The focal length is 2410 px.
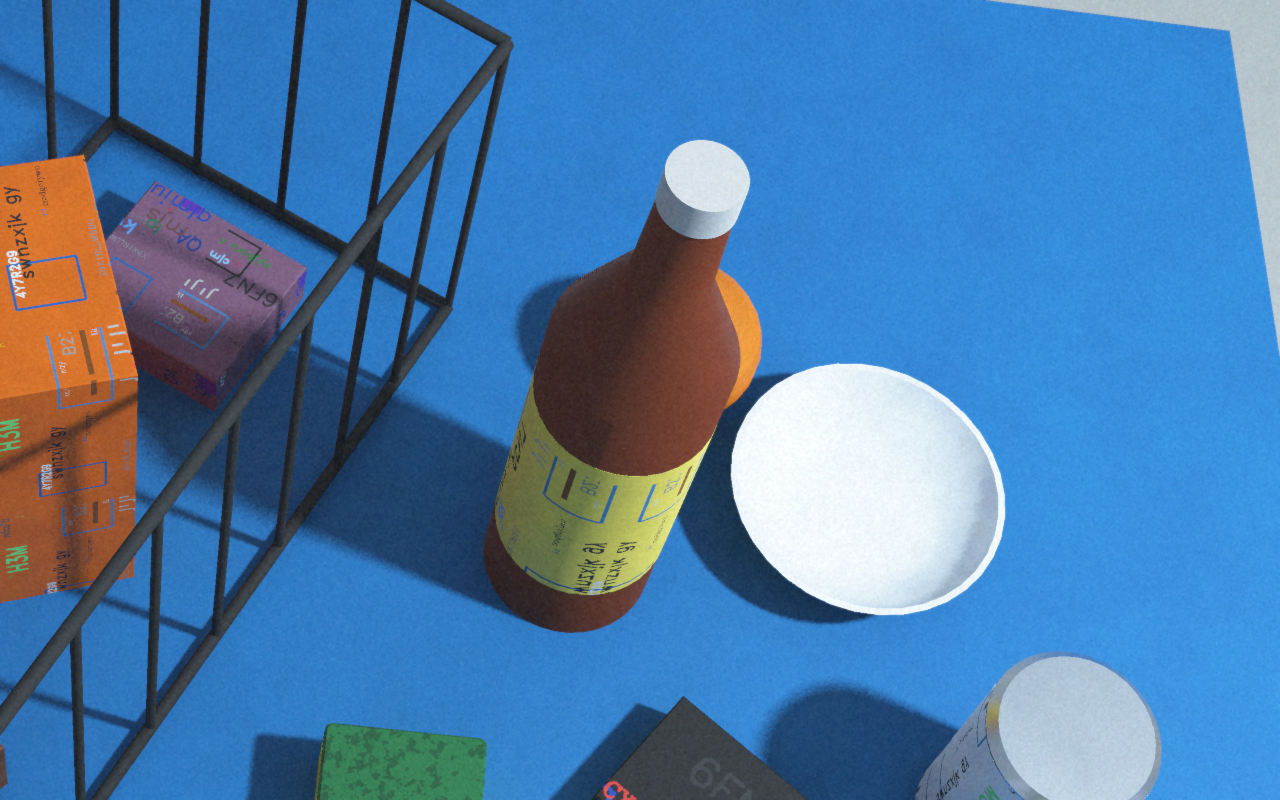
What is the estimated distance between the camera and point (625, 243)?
117.7cm

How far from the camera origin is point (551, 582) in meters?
1.029

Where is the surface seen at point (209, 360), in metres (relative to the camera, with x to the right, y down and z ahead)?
(-0.191, -0.018, 1.070)

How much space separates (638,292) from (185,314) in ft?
0.941

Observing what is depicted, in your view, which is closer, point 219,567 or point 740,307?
point 219,567

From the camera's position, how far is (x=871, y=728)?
3.519 feet

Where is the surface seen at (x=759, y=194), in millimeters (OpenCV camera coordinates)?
(60, -103, 1207)

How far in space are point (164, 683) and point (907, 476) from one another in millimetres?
357

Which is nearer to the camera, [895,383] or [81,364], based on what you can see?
[81,364]

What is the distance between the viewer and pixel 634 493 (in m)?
0.954

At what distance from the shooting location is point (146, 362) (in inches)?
42.68

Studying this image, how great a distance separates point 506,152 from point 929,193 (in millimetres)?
217

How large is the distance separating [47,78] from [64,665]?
0.834ft

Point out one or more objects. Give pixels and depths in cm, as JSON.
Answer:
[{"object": "box", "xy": [198, 293], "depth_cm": 108.6}, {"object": "bowl", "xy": [868, 489], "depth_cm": 112.9}]

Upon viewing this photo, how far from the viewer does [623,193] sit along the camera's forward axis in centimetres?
119.1

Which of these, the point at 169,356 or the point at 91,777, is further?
the point at 169,356

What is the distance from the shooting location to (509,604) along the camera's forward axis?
1.066 m

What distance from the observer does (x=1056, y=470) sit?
3.802 feet
